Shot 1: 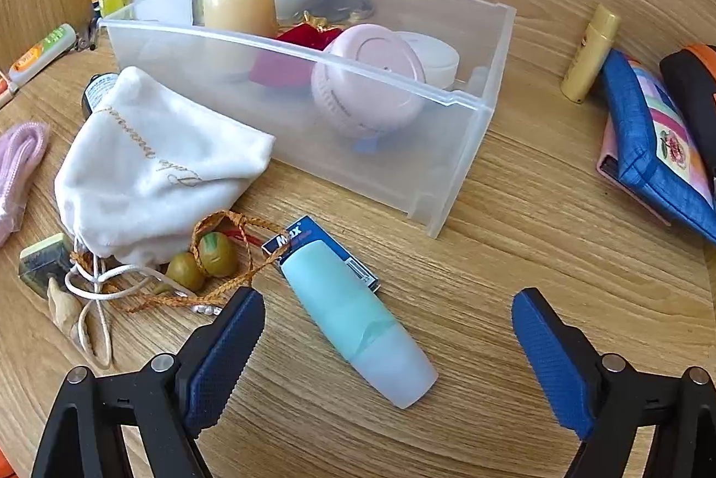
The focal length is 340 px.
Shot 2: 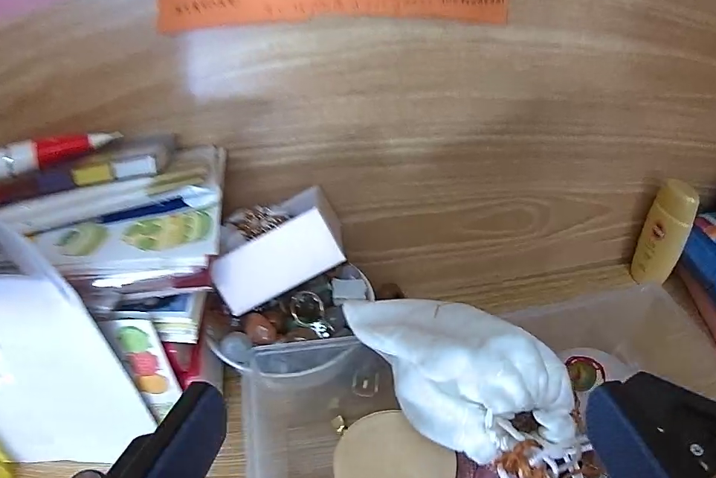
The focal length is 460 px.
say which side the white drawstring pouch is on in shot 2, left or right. right
